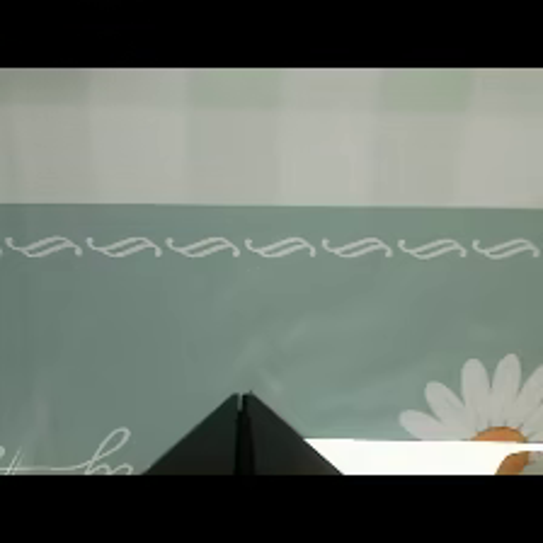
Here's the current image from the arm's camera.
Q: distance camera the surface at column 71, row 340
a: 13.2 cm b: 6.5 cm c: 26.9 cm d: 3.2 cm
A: c: 26.9 cm
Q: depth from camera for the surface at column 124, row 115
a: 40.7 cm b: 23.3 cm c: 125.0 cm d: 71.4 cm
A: b: 23.3 cm
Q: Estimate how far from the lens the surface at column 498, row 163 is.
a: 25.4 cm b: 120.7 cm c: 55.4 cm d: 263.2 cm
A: a: 25.4 cm
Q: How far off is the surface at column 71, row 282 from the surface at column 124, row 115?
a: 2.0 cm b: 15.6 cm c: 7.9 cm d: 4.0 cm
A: c: 7.9 cm
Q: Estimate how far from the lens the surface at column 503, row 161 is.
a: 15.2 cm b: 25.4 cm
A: b: 25.4 cm
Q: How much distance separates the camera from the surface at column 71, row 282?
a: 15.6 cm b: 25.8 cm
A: b: 25.8 cm
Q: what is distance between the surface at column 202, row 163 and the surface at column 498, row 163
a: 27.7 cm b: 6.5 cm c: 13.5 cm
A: c: 13.5 cm
